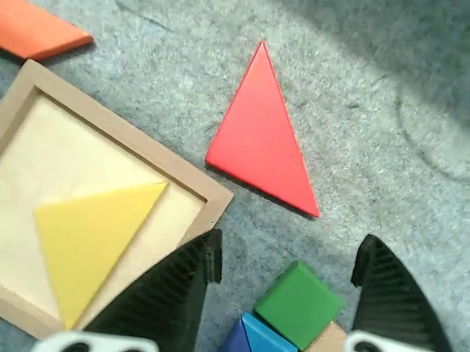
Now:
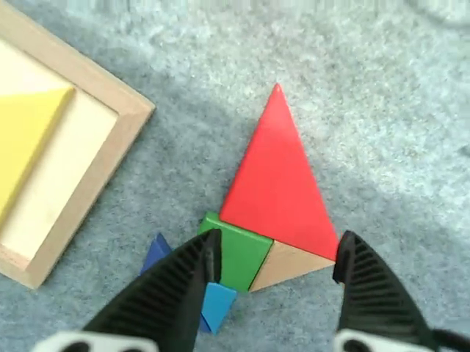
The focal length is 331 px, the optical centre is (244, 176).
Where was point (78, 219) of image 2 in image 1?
hidden
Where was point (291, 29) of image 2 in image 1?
[344, 174]
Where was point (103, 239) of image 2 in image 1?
hidden
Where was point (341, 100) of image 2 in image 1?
[379, 226]
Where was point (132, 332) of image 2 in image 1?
on the gripper
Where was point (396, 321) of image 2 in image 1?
on the gripper
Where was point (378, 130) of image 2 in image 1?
[408, 252]
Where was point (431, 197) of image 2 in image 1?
[450, 310]
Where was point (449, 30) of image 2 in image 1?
[454, 183]
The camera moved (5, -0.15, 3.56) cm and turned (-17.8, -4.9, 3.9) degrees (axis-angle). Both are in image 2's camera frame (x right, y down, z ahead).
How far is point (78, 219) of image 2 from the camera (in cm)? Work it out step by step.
In image 1: hidden, so can't triangulate
Depth by eye ≈ 15.8 cm
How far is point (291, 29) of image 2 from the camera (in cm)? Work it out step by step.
In image 1: (344, 174)
Lens distortion: small
Corrected for the turn = (344, 174) rotated by (17.8, 4.9, -3.9) degrees = (379, 57)
Disparity in x = 379 − 291 = 88 px
Pixels from centre = 379 − 244 = 135 px
Depth = (focal length × move right − pixels from centre × move ahead) / disparity = (331 × 5 − 135 × 3.56) / 88 = (1655 − 480.6) / 88 = 1174.4 / 88 = 13.3 cm
